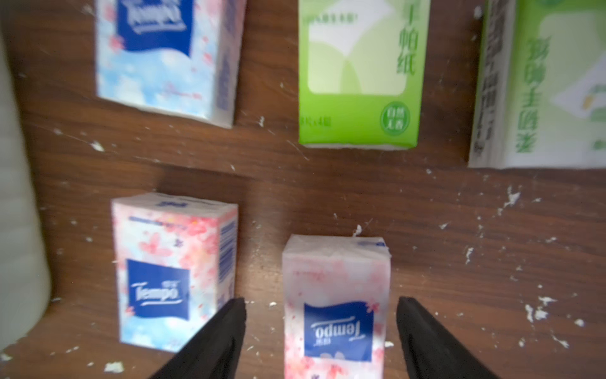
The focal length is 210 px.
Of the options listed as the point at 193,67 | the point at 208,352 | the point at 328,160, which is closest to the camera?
the point at 208,352

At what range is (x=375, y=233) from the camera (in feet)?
0.41

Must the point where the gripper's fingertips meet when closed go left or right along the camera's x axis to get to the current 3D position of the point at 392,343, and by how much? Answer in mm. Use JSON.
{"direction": "right", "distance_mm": 46}

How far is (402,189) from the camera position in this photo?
121 millimetres

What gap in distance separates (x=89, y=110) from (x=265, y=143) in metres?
0.10

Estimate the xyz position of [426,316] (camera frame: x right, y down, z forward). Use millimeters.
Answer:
(46, 47, 85)

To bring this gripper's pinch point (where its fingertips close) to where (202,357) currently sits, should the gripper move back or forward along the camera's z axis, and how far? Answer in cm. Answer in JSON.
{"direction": "back", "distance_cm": 2.7}

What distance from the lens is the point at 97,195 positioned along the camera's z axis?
0.13m

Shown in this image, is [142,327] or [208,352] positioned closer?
[208,352]

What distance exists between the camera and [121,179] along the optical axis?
0.13 meters

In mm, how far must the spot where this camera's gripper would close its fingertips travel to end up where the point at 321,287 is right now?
10

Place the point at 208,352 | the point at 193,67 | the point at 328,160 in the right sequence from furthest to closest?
the point at 328,160 > the point at 193,67 > the point at 208,352

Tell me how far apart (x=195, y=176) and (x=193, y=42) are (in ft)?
0.21

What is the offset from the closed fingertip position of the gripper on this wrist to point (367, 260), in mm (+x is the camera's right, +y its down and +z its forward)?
(21, -21, 2)

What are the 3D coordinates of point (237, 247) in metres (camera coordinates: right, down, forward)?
(-0.044, 0.032, 0.129)

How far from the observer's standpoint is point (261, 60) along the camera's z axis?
0.12 meters

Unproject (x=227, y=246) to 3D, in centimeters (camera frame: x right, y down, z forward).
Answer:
(-4.5, 2.8, 11.4)

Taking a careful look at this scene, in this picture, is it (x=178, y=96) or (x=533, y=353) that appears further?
(x=533, y=353)

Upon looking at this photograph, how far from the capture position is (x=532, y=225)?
120mm

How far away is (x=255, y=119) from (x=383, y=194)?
0.08 meters

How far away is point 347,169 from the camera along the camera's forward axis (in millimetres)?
121

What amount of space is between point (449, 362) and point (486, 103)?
104mm

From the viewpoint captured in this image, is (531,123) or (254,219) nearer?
(531,123)

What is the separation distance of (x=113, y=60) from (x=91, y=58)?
0.05 m

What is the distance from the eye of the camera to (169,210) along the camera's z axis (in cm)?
10.4

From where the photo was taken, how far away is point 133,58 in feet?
0.30
